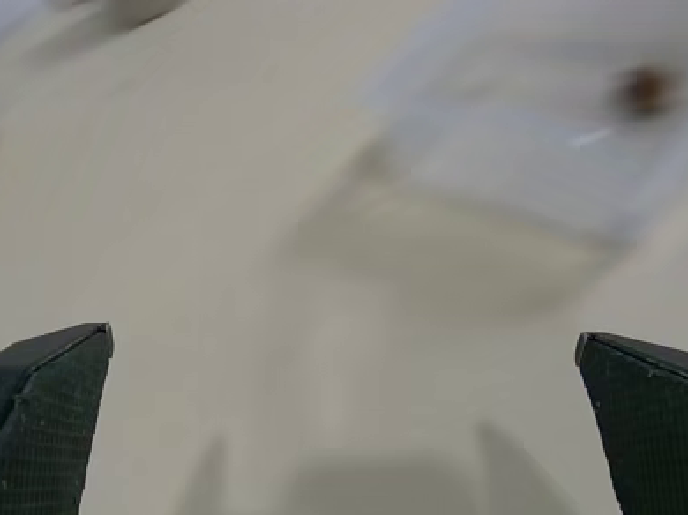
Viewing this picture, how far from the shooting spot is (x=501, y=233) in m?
0.239

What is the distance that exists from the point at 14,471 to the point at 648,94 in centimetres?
24.4

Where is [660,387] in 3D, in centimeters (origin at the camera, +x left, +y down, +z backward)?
(-3.7, 1.5, -8.4)

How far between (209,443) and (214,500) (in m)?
0.022

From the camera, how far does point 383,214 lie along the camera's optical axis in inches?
10.67

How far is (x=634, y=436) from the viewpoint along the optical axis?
90 millimetres

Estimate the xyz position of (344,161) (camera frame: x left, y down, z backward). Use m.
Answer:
(0.000, -0.041, -0.307)

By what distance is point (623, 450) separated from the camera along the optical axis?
93 mm

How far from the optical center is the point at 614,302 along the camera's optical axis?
0.659ft

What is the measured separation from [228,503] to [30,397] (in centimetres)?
13.6

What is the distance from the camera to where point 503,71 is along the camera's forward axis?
30.4 centimetres

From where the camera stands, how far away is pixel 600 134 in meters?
0.255

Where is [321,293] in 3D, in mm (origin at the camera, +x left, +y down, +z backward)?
(8, 13, -250)

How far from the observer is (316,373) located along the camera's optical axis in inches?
8.75

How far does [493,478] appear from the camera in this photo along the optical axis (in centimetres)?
17.1
